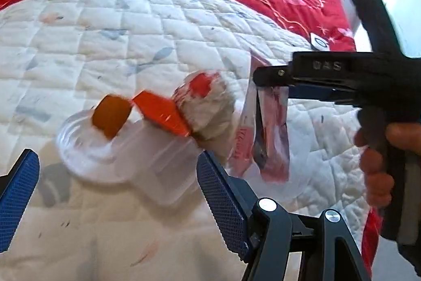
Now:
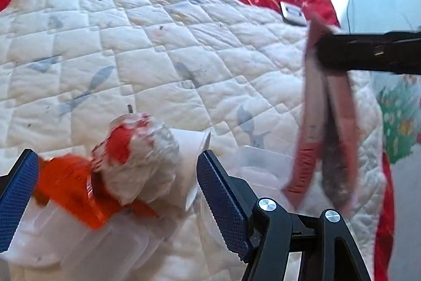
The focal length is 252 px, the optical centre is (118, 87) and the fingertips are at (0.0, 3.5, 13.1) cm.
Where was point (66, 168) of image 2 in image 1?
[147, 102]
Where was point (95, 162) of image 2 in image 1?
[179, 96]
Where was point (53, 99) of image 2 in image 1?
[121, 62]
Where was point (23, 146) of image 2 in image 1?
[91, 92]
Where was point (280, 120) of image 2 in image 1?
[299, 114]
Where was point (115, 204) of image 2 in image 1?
[188, 131]
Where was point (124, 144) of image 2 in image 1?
[206, 84]
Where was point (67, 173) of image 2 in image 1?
[148, 106]
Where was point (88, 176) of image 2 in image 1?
[168, 108]
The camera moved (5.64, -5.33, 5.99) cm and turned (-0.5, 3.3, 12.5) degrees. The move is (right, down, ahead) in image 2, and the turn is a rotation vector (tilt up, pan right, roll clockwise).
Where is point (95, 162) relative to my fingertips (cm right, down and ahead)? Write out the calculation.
Match in image 1: (179, 96)
Lens distortion: small
With the camera's turn undone = (179, 96) rotated by (0.5, -3.3, -12.5) degrees = (164, 82)
Parallax in y = 82 − 162 = -80 px
Pixels from centre = 82 − 87 = -5 px
Depth = (focal length × move down − pixels from centre × move ahead) / parallax = (252 × (-5.33) − (-5) × 5.99) / (-80) = (-1343.16 − (-29.95)) / (-80) = -1313.21 / (-80) = 16.4 cm
Right of the camera ≈ -1.6 cm
Down from the camera ≈ 5.1 cm
From the fingertips = (right, down, depth) − fingertips = (-1.6, 5.1, 16.4) − (0.0, 3.5, 13.1) = (-1.6, 1.6, 3.3) cm
Between the fingers? no
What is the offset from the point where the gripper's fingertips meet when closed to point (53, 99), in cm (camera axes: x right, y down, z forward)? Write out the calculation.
Match in image 1: (121, 62)
Lens distortion: small
With the camera's turn undone = (121, 62) rotated by (0.5, -3.3, -12.5) degrees = (101, 61)
Parallax in x = 101 − 53 = 48 px
Pixels from centre = 101 − 118 = -17 px
Depth = (focal length × move right − pixels from centre × move ahead) / parallax = (252 × 5.64 − (-17) × 5.99) / 48 = (1421.28 − (-101.83)) / 48 = 1523.11 / 48 = 31.7 cm
Right of the camera ≈ -8.3 cm
Down from the camera ≈ 1.6 cm
From the fingertips = (right, down, depth) − fingertips = (-8.3, 1.6, 31.7) − (0.0, 3.5, 13.1) = (-8.3, -1.9, 18.6) cm
Between the fingers? no
